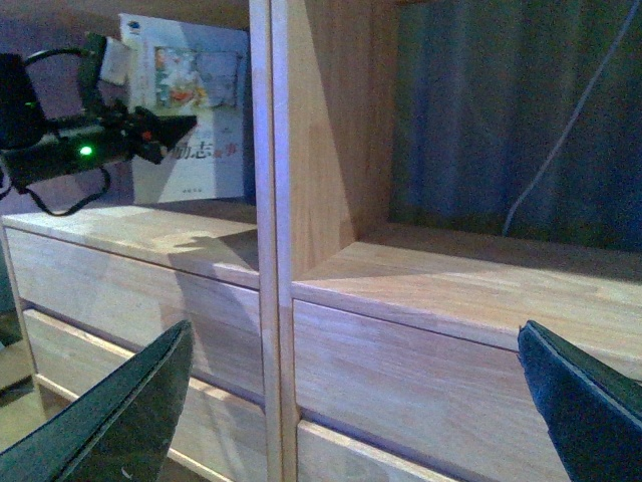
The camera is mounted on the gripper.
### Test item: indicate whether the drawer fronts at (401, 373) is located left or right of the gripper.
right

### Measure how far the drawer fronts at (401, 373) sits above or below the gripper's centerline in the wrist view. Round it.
down 9 inches

